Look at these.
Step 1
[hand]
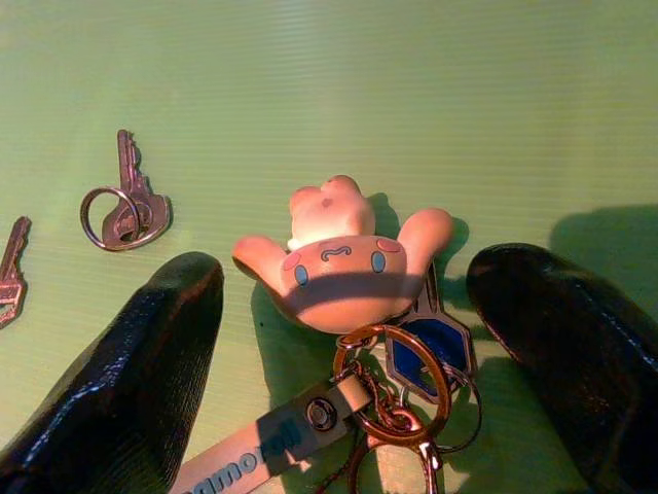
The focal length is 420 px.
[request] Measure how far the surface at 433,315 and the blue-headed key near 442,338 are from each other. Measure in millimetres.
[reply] 6 mm.
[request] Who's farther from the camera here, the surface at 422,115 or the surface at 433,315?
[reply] The surface at 422,115.
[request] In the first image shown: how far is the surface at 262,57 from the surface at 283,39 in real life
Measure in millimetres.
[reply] 10 mm.
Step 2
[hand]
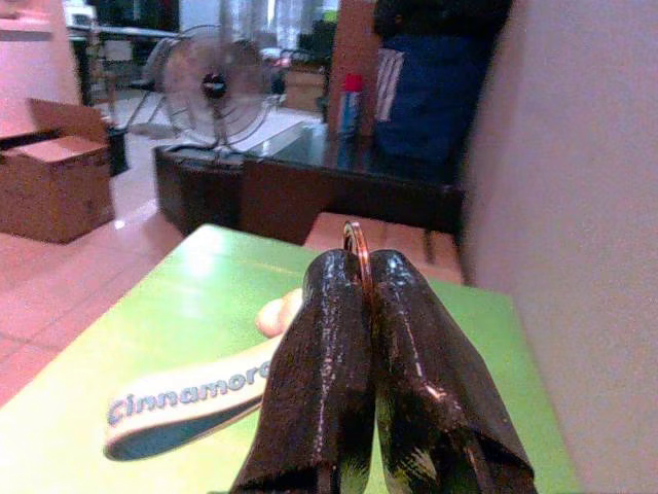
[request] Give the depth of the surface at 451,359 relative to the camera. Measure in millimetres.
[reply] 62 mm.
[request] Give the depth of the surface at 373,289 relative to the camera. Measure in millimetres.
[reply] 81 mm.
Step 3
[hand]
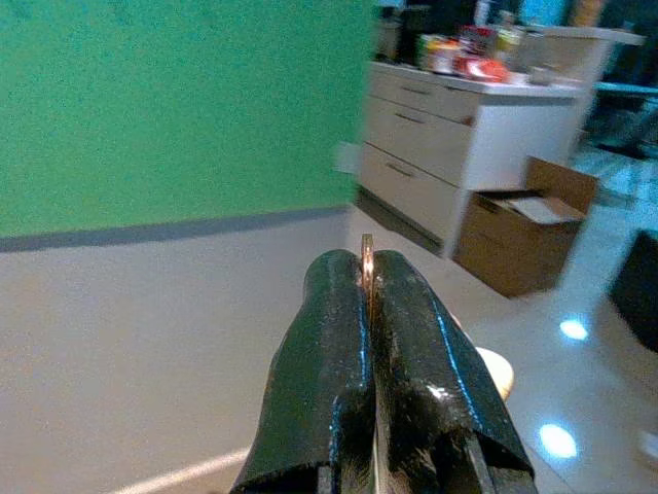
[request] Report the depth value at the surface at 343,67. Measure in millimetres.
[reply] 548 mm.
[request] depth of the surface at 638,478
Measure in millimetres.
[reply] 881 mm.
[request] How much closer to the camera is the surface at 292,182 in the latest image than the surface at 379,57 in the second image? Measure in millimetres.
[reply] 507 mm.
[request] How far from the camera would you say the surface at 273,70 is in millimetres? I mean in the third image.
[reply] 514 mm.
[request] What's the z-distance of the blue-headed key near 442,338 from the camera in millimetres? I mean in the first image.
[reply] 100 mm.
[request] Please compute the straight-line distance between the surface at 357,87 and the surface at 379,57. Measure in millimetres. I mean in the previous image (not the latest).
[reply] 100 mm.
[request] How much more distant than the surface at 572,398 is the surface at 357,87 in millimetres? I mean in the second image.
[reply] 777 mm.
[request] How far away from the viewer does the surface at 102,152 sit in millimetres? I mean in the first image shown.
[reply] 160 mm.
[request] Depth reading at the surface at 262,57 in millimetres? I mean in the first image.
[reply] 152 mm.
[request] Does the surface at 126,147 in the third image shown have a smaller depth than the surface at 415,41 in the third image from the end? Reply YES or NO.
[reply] NO.
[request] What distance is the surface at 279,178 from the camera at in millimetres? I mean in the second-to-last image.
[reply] 941 mm.
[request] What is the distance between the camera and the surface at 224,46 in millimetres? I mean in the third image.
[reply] 480 mm.
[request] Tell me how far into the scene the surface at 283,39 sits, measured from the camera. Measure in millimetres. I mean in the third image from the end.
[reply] 152 mm.
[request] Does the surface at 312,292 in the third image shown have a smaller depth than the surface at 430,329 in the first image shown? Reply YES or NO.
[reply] YES.
